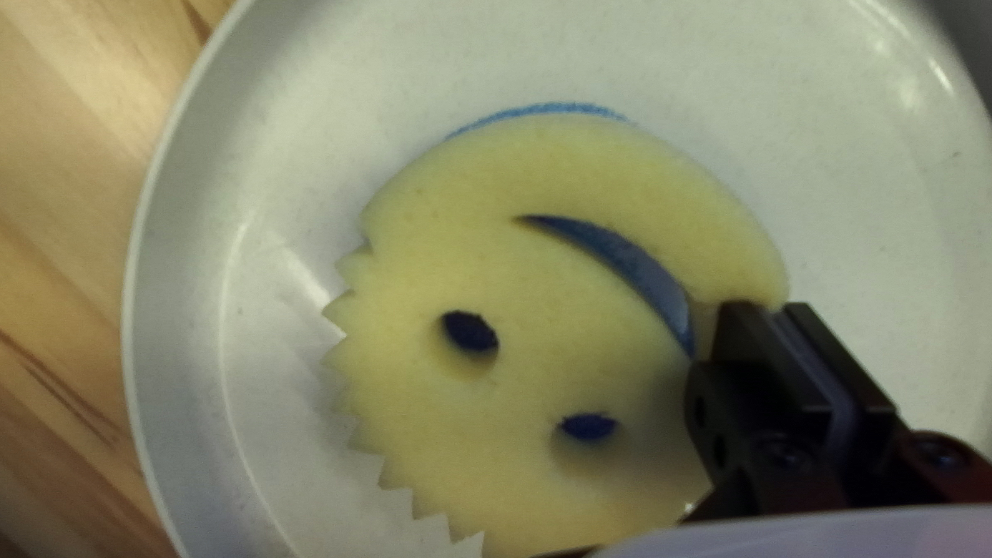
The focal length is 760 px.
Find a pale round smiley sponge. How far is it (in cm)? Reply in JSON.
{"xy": [503, 342], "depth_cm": 16.2}
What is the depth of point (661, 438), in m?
0.166
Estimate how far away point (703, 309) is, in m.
0.153
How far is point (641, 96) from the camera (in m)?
0.188
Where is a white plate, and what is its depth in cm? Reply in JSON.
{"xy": [894, 95], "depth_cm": 19.0}
